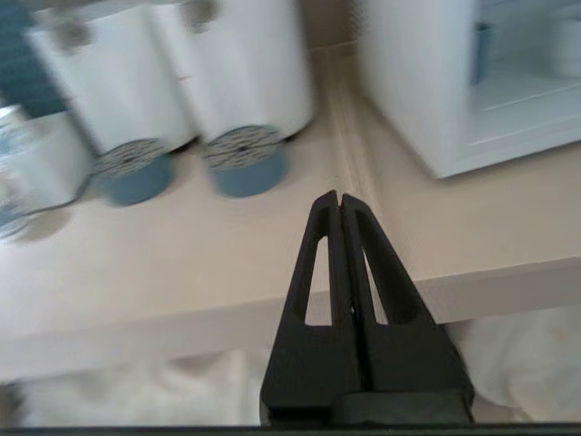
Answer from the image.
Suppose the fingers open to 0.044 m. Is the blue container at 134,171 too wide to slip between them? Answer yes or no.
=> Yes.
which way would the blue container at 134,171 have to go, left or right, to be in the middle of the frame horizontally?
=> Right.
